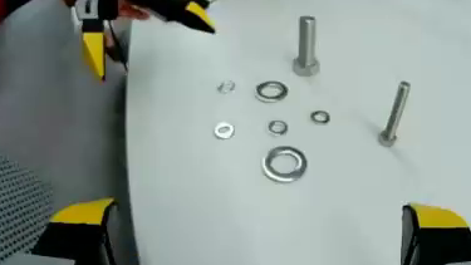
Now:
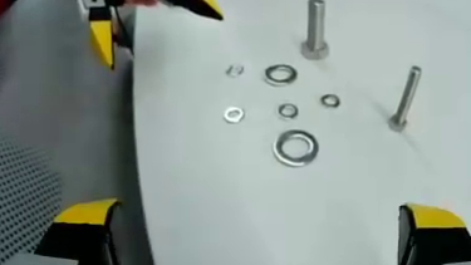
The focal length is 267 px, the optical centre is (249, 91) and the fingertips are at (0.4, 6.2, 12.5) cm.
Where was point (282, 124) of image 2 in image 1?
[272, 140]
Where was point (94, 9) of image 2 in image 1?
[88, 21]
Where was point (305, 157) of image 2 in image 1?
[294, 173]
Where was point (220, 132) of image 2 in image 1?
[210, 148]
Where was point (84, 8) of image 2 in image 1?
[78, 19]
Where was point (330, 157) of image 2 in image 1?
[320, 172]
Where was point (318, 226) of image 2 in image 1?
[307, 241]
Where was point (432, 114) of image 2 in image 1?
[423, 129]
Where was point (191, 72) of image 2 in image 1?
[183, 87]
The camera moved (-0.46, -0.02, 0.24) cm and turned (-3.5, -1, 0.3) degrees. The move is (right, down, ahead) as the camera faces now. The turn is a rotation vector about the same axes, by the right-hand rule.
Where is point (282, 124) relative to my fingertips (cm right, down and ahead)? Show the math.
In image 1: (272, 140)
Lens distortion: small
Without the rotation = (272, 140) rotated by (3.5, 1, -0.3) degrees = (277, 123)
Shift in x = 277 - 282 = -5 px, too small to triangulate
Depth by eye ≈ 23.1 cm
Right of the camera = (x - centre x) * depth / focal length = (282 - 249) * 23.1 / 267 = 2.9 cm
Down from the camera = (y - centre y) * depth / focal length = (124 - 91) * 23.1 / 267 = 2.9 cm
Offset = (right, down, depth) - fingertips = (2.9, 2.9, 23.1) - (0.4, 6.2, 12.5) = (2.5, -3.3, 10.6) cm
Between the fingers? no
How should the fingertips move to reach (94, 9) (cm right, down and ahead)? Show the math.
In image 1: (88, 21)
Lens distortion: too large to triangulate
Depth by eye ≈ 21.5 cm
Right of the camera ≈ -14.7 cm
Down from the camera ≈ -7.8 cm
Offset = (right, down, depth) - fingertips = (-14.7, -7.8, 21.5) - (0.4, 6.2, 12.5) = (-15.1, -14.0, 9.0) cm
Between the fingers? no
